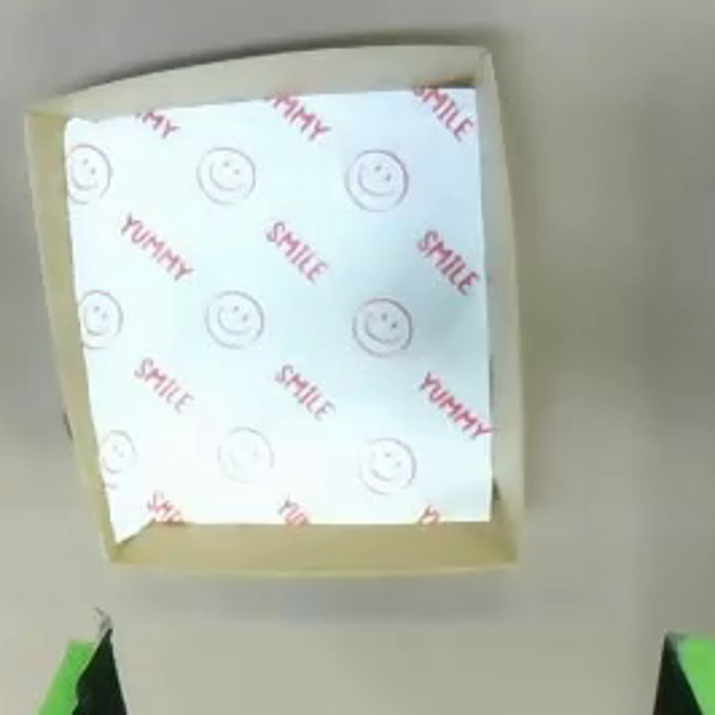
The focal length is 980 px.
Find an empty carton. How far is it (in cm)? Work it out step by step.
Pixel: (291, 302)
Opposite edges: (257, 57), (309, 573)
Span in pixels = √((309 − 257)² + (573 − 57)²) = 519 px
Physical span ≈ 15.6 cm
Distance from the camera = focal length × physical span / span in pixels = 980 × 15.6 / 519 = 29.5 cm
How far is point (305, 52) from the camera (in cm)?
26.2
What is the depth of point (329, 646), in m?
0.327
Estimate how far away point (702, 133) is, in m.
0.253
